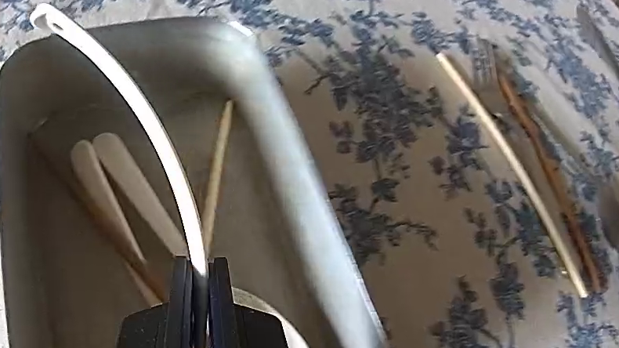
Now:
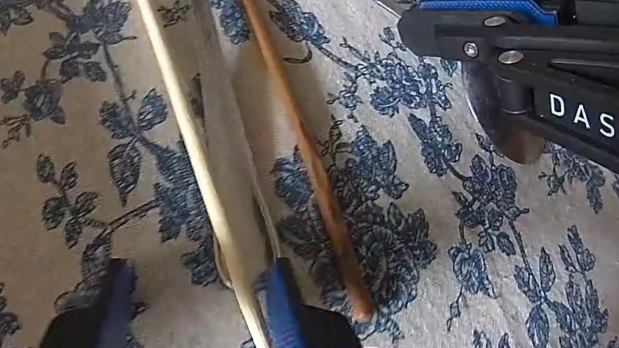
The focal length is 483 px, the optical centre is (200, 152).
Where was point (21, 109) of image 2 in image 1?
[448, 180]
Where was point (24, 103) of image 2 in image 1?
[449, 177]
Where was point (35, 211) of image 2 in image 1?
[471, 237]
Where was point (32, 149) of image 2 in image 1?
[460, 204]
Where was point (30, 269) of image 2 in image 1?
[476, 267]
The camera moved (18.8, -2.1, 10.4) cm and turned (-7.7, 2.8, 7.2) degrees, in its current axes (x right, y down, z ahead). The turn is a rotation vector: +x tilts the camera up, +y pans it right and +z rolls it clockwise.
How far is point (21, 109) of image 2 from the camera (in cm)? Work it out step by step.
Same point in image 1: (448, 180)
Lens distortion: too large to triangulate
Depth by eye: about 15.3 cm
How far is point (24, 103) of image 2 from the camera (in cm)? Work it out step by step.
Same point in image 1: (449, 177)
Lens distortion: too large to triangulate
Depth by eye: about 15.4 cm
